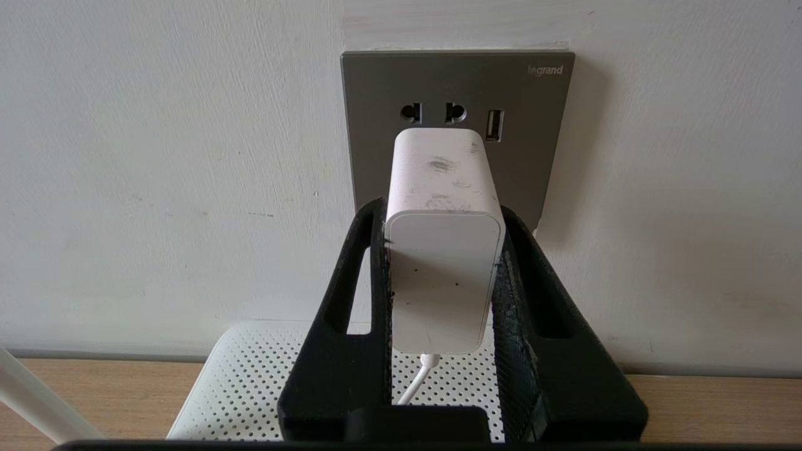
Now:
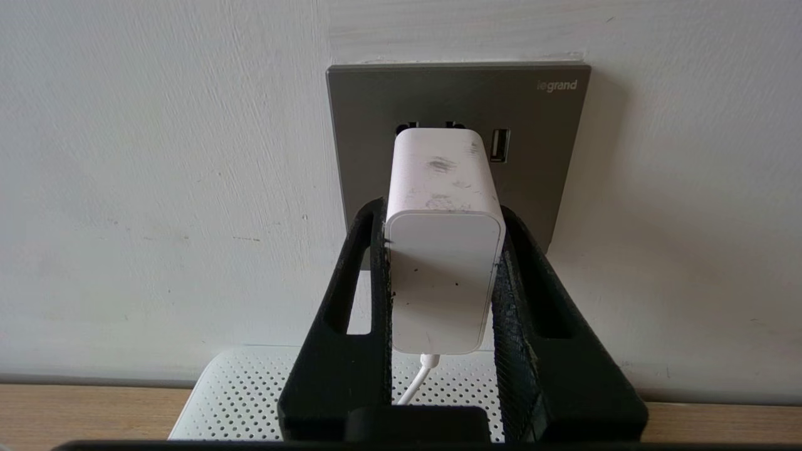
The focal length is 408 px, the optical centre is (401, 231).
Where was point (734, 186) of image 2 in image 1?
[705, 165]
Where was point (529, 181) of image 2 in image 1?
[521, 158]
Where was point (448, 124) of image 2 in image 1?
[448, 106]
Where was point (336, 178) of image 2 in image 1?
[346, 157]
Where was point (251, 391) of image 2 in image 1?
[265, 364]
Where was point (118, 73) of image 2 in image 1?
[150, 58]
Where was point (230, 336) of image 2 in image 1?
[242, 310]
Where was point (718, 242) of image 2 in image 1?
[693, 218]
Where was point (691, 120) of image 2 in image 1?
[665, 104]
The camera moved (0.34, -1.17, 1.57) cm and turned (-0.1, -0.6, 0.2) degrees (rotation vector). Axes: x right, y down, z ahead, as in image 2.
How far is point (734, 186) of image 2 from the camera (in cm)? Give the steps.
In image 1: (705, 165)
Lens distortion: small
Corrected for the turn = (705, 165) rotated by (0.1, 0.6, -0.2) degrees = (712, 163)
Shift in y = 163 − 186 = -23 px
Pixels from centre = 163 − 231 = -68 px
Depth = (focal length × move down − pixels from centre × move ahead) ÷ shift = (408 × (-1.17) − (-68) × 1.57) ÷ (-23) = (-477.36 − (-106.76)) ÷ (-23) = -370.6 ÷ (-23) = 16.1 cm
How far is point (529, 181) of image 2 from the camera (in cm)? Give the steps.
In image 1: (521, 158)
Lens distortion: small
Corrected for the turn = (521, 158) rotated by (0.1, 0.6, -0.2) degrees = (525, 157)
Shift in y = 157 − 181 = -24 px
Pixels from centre = 157 − 231 = -74 px
Depth = (focal length × move down − pixels from centre × move ahead) ÷ shift = (408 × (-1.17) − (-74) × 1.57) ÷ (-24) = (-477.36 − (-116.18)) ÷ (-24) = -361.18 ÷ (-24) = 15.0 cm
